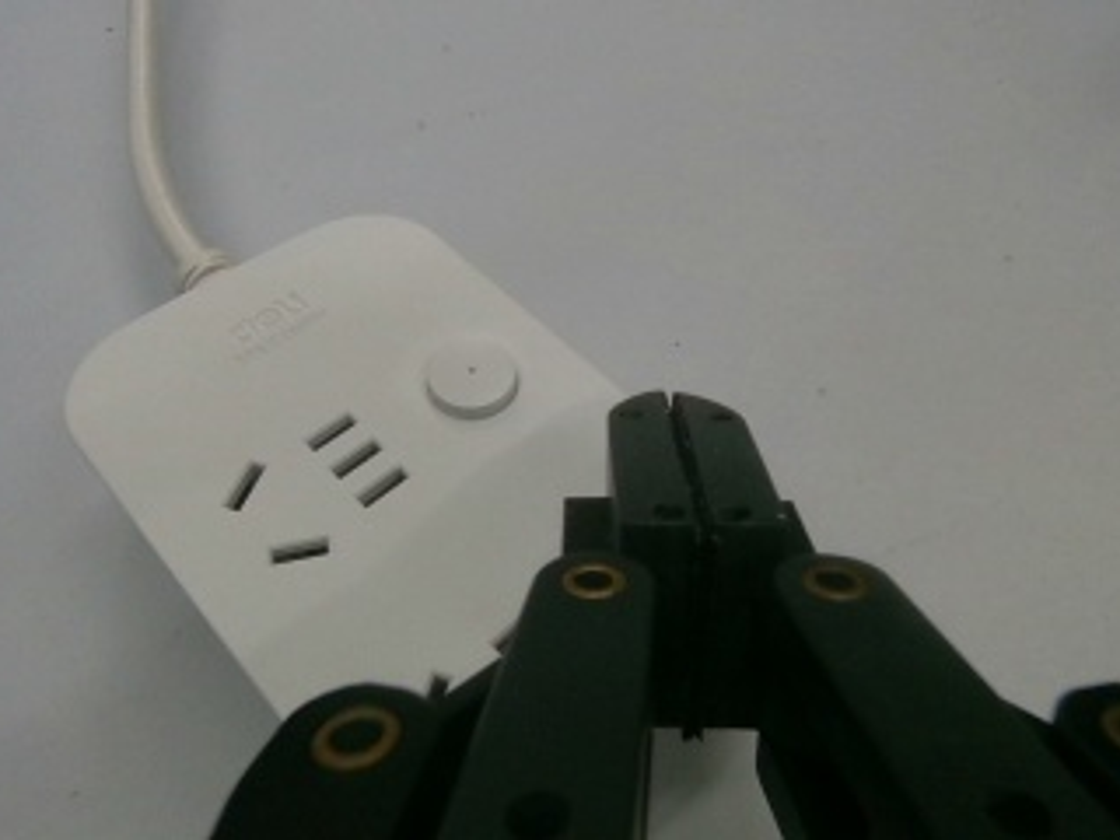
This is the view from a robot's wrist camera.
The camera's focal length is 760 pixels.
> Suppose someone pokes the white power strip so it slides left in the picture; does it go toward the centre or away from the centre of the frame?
away from the centre
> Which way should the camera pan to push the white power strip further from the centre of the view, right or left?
right
